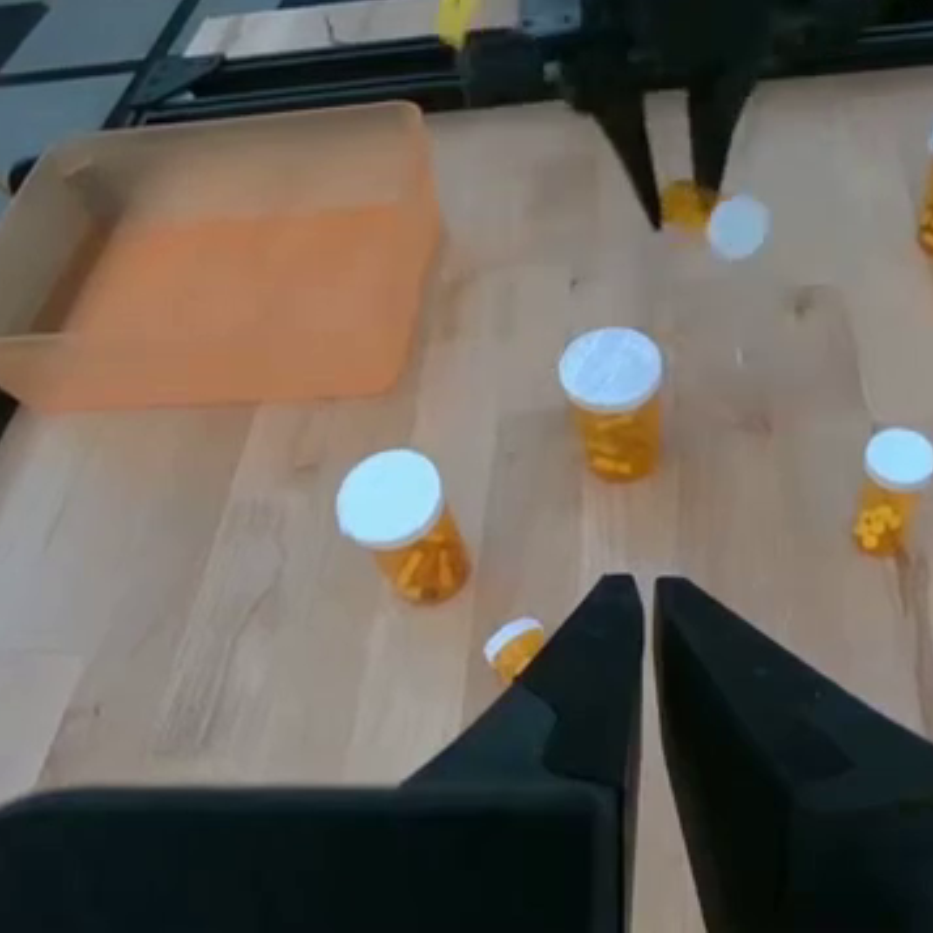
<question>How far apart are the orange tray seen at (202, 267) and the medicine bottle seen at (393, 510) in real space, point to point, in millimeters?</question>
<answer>Around 309 millimeters, point to point.</answer>
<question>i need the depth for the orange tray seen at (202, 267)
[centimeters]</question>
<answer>I'd estimate 55.3 centimeters.</answer>
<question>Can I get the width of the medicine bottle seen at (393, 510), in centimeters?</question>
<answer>It measures about 3.6 centimeters.</answer>
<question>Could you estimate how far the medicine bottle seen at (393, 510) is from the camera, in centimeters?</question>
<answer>34.2 centimeters from the camera.</answer>
